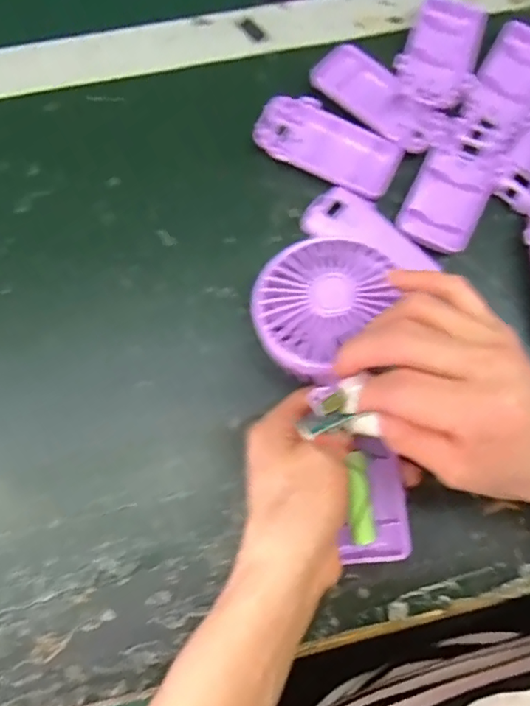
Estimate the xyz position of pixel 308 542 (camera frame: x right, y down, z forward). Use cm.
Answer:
(2.0, 8.6, 24.4)

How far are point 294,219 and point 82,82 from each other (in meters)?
0.184

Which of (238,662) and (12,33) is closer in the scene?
(238,662)

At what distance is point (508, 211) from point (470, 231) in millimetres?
40

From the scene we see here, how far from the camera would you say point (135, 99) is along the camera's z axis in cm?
38.6

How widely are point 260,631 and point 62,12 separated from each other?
2.161 feet

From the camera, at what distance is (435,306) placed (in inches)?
9.44

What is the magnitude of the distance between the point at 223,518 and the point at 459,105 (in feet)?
1.063

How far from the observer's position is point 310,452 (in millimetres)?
255

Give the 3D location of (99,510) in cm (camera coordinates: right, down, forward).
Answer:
(-10.0, 9.5, 32.6)

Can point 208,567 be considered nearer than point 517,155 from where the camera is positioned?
Yes

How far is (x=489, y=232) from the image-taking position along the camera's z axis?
0.374m

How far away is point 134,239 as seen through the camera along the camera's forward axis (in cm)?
35.6

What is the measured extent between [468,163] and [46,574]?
0.384 metres

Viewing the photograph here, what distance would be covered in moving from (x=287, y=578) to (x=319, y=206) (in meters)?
0.235

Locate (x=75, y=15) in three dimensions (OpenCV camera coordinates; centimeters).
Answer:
(-21.1, -37.7, 60.0)

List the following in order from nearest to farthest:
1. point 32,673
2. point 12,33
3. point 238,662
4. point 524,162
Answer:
1. point 238,662
2. point 32,673
3. point 524,162
4. point 12,33

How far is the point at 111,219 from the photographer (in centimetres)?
35.5

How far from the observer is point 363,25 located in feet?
1.382

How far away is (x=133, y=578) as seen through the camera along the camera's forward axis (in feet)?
1.040

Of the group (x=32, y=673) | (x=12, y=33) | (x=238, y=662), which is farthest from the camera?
(x=12, y=33)

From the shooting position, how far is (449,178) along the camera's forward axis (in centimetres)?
37.2
